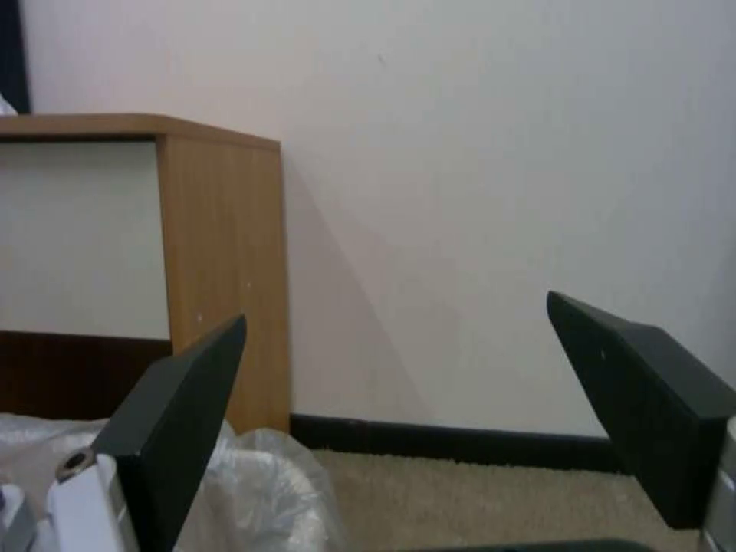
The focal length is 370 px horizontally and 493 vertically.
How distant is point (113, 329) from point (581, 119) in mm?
680

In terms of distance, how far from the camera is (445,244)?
64.6 centimetres

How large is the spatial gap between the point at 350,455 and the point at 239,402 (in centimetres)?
28.8

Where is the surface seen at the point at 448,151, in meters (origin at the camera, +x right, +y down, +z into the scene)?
(0.133, -0.160, 0.623)

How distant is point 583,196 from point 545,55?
7.15 inches

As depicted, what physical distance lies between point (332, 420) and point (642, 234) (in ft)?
1.95

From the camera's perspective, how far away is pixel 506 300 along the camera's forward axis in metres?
0.65

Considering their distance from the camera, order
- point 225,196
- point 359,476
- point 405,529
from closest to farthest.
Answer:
point 225,196 < point 405,529 < point 359,476

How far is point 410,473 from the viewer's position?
2.216ft

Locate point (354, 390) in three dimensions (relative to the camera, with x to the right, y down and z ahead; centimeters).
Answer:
(-2.8, 15.9, 70.8)

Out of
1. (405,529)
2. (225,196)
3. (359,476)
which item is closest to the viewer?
(225,196)

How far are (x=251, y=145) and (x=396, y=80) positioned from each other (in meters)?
0.26

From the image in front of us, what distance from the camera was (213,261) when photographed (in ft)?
1.40

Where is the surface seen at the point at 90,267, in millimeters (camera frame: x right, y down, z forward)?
(-278, -9, 368)

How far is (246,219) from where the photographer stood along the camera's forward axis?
512 mm

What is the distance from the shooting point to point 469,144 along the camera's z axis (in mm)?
617

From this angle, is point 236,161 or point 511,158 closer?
point 236,161

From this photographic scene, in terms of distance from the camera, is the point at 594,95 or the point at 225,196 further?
the point at 594,95

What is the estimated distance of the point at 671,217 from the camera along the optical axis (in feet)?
1.96

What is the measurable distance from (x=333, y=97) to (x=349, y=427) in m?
0.46

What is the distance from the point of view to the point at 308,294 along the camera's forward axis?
0.69 metres

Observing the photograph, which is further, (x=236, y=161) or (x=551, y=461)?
(x=551, y=461)

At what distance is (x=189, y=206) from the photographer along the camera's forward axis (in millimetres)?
380
